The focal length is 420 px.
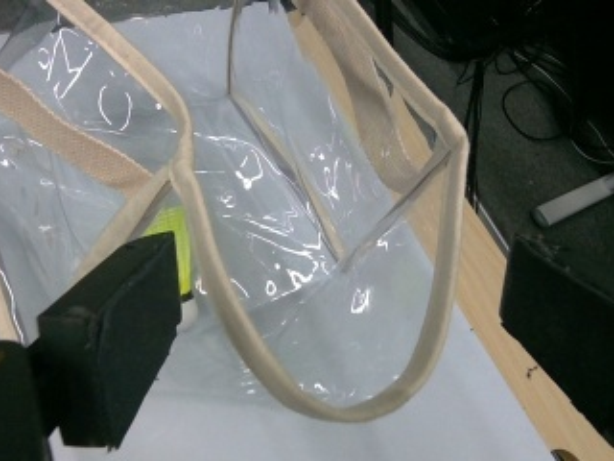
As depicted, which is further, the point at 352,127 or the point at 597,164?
the point at 597,164

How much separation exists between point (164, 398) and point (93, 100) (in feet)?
0.813

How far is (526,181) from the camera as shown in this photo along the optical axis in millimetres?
1366

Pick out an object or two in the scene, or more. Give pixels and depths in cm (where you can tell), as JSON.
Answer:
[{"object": "grey table leg", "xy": [611, 177], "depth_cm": 140.8}, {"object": "beige handle", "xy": [188, 193], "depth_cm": 14.4}, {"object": "shuttlecock", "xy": [185, 266]}]

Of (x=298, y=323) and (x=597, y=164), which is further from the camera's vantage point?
(x=597, y=164)

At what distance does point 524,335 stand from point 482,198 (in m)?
1.308

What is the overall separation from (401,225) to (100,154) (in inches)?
10.76

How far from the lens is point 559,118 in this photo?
153.6 cm

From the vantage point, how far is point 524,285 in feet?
0.284

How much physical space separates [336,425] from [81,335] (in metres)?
0.280

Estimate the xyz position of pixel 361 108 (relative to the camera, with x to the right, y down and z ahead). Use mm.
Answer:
(30, -67, 230)

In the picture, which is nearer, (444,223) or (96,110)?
(444,223)

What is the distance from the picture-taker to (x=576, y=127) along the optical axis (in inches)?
59.67

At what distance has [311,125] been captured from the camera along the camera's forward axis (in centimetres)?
40.9

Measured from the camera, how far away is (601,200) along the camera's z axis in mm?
1409

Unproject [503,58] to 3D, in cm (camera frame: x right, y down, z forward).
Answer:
(75.9, -66.3, 160.1)

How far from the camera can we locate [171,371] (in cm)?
29.0

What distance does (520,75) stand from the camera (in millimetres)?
1581
